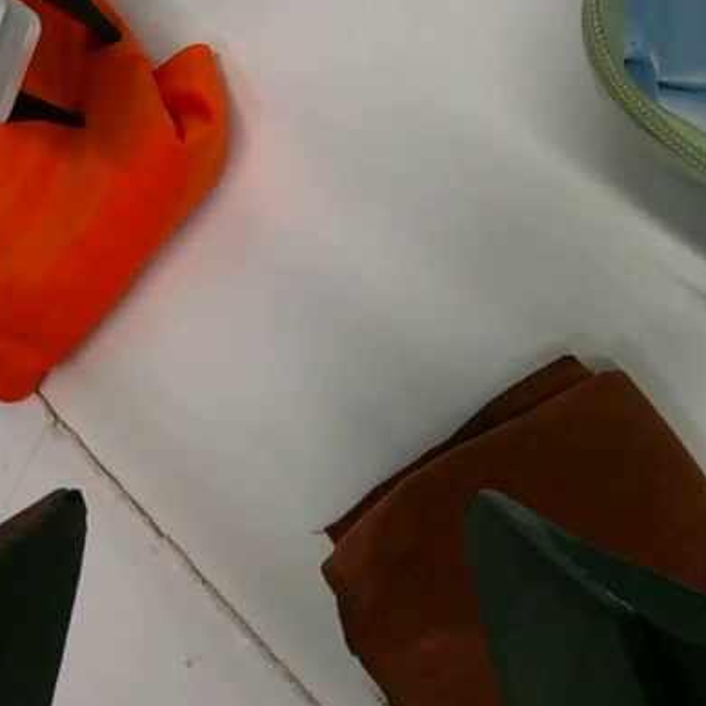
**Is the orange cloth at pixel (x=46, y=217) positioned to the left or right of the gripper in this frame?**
left

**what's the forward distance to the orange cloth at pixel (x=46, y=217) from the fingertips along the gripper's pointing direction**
approx. 23.6 centimeters

